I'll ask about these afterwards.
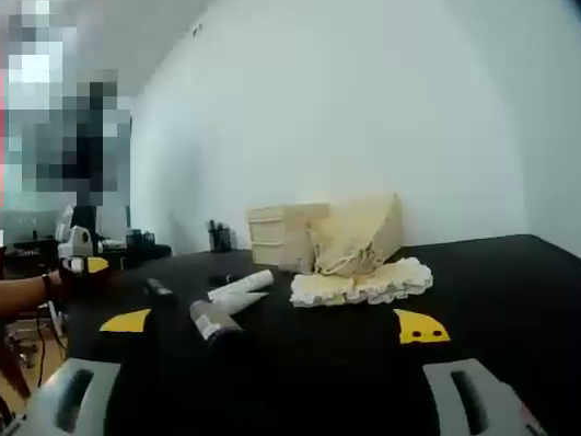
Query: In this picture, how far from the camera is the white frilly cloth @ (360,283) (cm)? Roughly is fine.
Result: approximately 28 centimeters
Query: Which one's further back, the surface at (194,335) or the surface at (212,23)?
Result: the surface at (212,23)
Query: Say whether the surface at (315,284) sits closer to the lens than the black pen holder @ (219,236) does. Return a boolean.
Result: true
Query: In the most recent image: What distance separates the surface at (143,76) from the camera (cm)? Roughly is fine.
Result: approximately 171 centimeters
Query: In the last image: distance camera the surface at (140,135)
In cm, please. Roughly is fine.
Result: approximately 189 centimeters
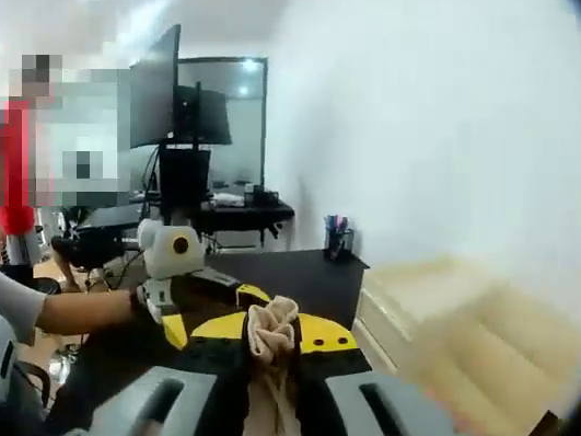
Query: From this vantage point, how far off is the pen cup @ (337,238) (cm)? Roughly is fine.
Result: approximately 70 centimeters
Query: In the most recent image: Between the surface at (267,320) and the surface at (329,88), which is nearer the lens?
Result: the surface at (267,320)
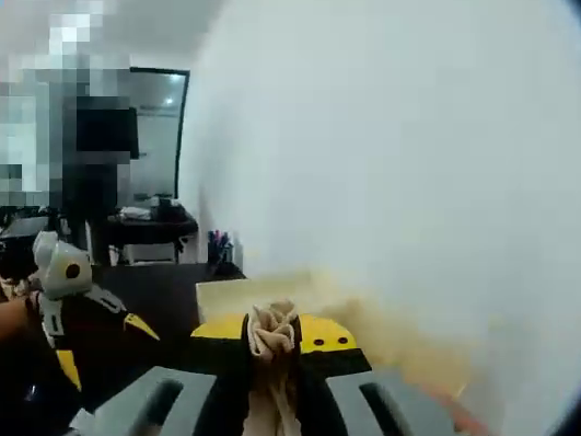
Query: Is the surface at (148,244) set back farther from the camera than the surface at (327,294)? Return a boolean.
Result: true
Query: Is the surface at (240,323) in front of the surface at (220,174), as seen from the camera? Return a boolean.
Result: true
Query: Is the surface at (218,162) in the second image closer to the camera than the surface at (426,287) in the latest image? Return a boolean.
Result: false
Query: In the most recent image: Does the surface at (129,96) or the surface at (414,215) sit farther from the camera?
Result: the surface at (129,96)
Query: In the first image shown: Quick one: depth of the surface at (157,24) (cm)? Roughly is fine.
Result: approximately 110 centimeters
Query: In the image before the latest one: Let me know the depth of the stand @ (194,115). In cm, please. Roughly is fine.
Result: approximately 103 centimeters
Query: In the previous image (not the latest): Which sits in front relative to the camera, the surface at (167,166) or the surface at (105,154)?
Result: the surface at (167,166)
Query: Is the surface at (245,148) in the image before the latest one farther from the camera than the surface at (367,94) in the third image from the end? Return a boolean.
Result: true
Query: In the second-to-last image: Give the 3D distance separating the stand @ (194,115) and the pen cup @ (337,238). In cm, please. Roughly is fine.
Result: approximately 93 centimeters
